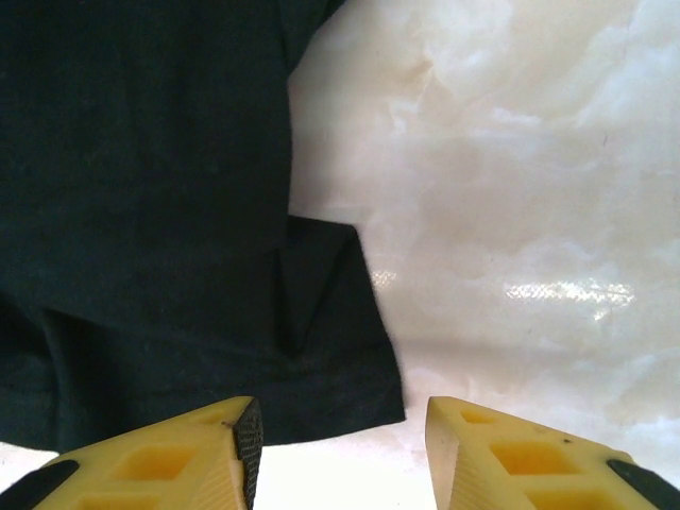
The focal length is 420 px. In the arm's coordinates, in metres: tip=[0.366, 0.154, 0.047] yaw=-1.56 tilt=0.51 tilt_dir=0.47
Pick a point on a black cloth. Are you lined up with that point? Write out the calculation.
Black cloth: at (166, 291)
Where the gripper would land: (367, 379)
Gap right in the picture ≈ -0.064 m
Gap up in the picture ≈ 0.026 m
Picture right, in the arm's axes = (cos(yaw), sin(yaw)) = (cos(-1.56), sin(-1.56)) = (0.011, -1.000)
Picture up, in the arm's axes = (-sin(yaw), cos(yaw)) = (1.000, 0.011)
Move = gap right × picture right + gap up × picture up = -0.064 × (0.011, -1.000) + 0.026 × (1.000, 0.011) = (0.025, 0.064) m
New position = tip + move = (0.366, 0.154) + (0.025, 0.064) = (0.391, 0.218) m
Length of the move = √(0.025² + 0.064²) = 0.069 m
Lined up (within 0.02 m)? 0.069 ≥ 0.02, so no
